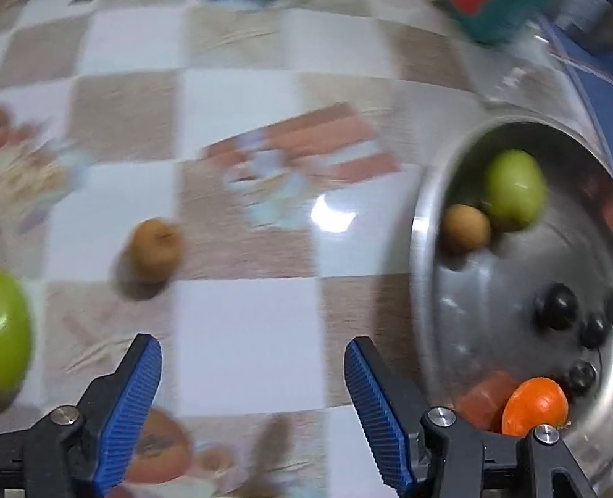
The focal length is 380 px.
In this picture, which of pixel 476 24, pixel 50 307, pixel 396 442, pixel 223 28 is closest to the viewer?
pixel 396 442

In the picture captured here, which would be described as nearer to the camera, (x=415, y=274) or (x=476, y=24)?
(x=415, y=274)

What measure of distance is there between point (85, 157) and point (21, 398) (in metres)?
0.127

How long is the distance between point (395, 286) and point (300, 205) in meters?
0.061

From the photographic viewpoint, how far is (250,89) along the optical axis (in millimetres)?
197

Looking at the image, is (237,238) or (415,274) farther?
(237,238)

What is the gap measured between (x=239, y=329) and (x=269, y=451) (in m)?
0.057

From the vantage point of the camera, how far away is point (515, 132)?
0.199 meters

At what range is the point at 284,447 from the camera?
153mm

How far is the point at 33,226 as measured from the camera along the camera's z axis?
0.153 m

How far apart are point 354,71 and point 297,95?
0.145ft

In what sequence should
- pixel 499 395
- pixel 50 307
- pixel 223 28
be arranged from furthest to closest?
pixel 223 28 → pixel 499 395 → pixel 50 307

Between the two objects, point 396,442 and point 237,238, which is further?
point 237,238

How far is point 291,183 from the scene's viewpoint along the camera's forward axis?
18.7 centimetres

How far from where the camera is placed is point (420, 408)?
8.3 centimetres

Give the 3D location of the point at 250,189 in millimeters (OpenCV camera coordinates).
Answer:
(-27, -29, 181)

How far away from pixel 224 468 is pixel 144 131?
0.558ft

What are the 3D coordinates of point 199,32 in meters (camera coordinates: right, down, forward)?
(-0.062, -0.136, 0.202)

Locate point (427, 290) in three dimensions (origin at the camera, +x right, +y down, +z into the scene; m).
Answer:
(0.051, 0.017, 0.152)

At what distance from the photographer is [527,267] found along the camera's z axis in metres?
0.207

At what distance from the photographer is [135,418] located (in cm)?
8.4

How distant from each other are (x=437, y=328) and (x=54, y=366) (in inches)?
7.29

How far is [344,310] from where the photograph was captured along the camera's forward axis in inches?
6.91
